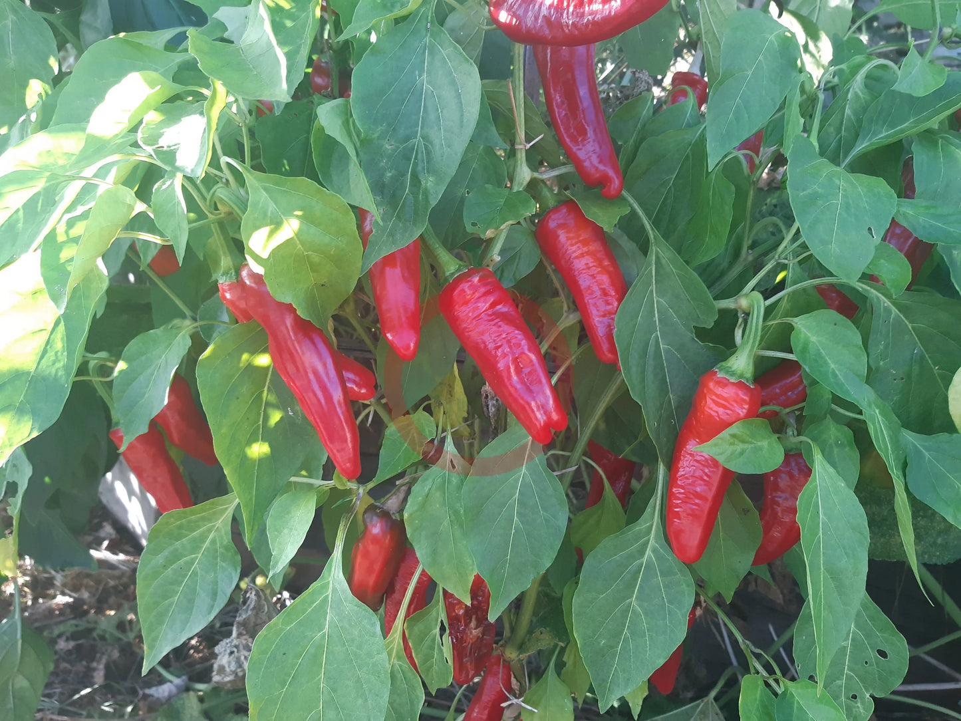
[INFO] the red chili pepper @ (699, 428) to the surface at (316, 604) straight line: 22.7 cm
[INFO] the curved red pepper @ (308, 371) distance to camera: 42.3 cm
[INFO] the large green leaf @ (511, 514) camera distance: 43.6 cm
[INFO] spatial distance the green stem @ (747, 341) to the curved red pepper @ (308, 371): 21.4 cm
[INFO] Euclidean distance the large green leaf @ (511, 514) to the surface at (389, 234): 16.0 cm
